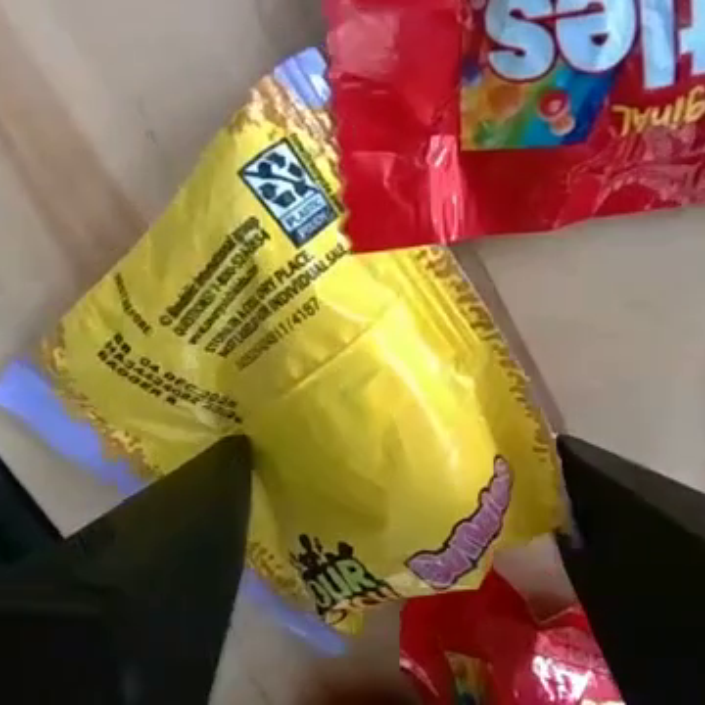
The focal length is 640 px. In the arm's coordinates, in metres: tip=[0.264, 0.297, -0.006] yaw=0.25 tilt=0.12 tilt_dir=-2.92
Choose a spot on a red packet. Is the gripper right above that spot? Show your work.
Red packet: at (592, 98)
Going straight down, the gripper lands at: (410, 460)
Error right in the image ≈ 0.020 m
Error up in the image ≈ 0.058 m
Image right, in the arm's axes = (cos(yaw), sin(yaw)) = (cos(0.25), sin(0.25)) = (0.969, 0.247)
Image up, in the arm's axes = (-sin(yaw), cos(yaw)) = (-0.247, 0.969)
Move = error right * image right + error up * image up = 0.020 * (0.969, 0.247) + 0.058 * (-0.247, 0.969) = (0.005, 0.061) m
Goal = tip + move = (0.264, 0.297) + (0.005, 0.061) = (0.269, 0.358) m
Distance to move = sqrt(0.005^2 + 0.061^2) = 0.061 m
Lined up (within 0.02 m)? 0.061 >= 0.02, so no
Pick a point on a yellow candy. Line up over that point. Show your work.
Yellow candy: at (337, 394)
Going straight down, the gripper lands at: (410, 460)
Error right in the image ≈ -0.010 m
Error up in the image ≈ 0.021 m
Image right, in the arm's axes = (cos(yaw), sin(yaw)) = (cos(0.25), sin(0.25)) = (0.969, 0.247)
Image up, in the arm's axes = (-sin(yaw), cos(yaw)) = (-0.247, 0.969)
Move = error right * image right + error up * image up = -0.010 * (0.969, 0.247) + 0.021 * (-0.247, 0.969) = (-0.015, 0.018) m
Goal = tip + move = (0.264, 0.297) + (-0.015, 0.018) = (0.249, 0.315) m
Distance to move = sqrt((-0.015)^2 + 0.018^2) = 0.023 m
Lined up before the move (within 0.02 m)? 0.023 >= 0.02, so no
